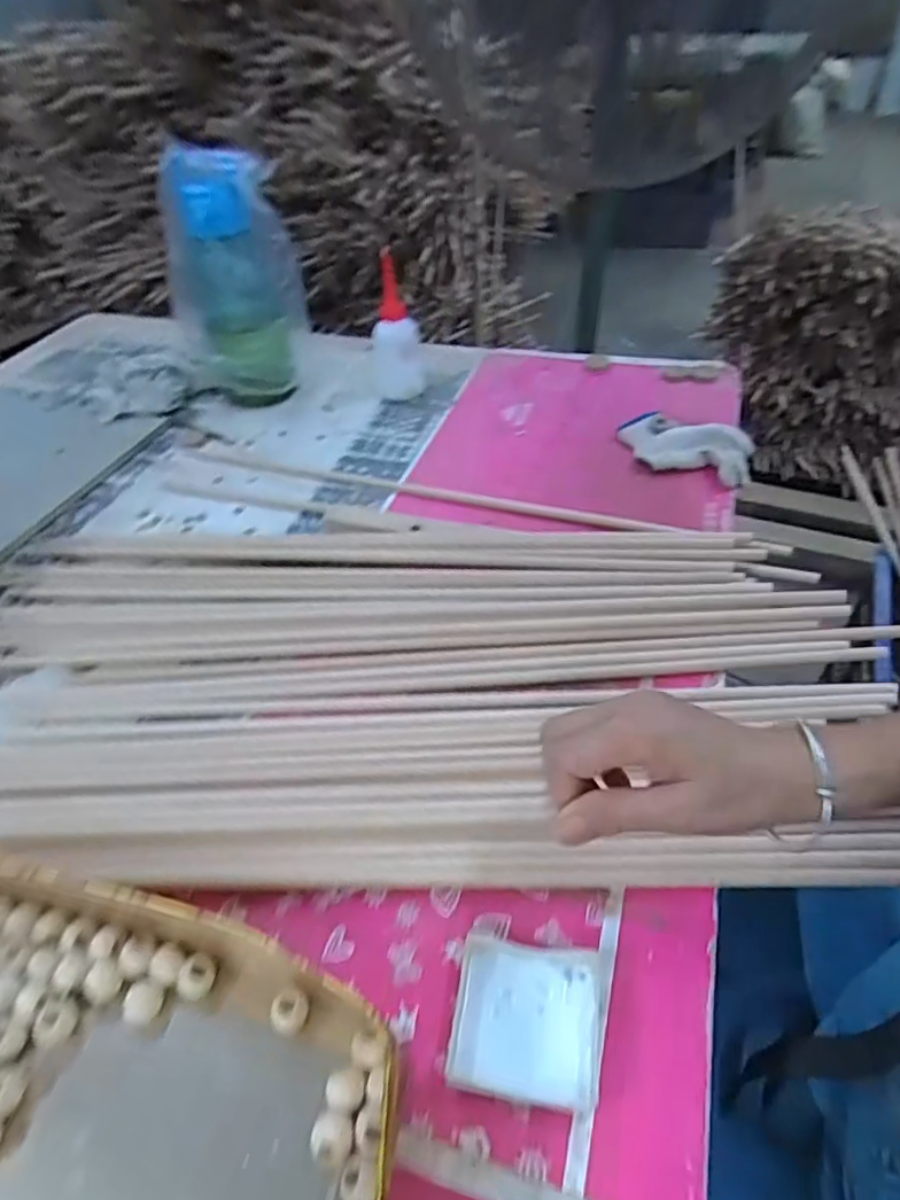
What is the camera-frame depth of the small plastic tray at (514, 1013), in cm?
35.8
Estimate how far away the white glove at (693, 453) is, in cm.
75.7
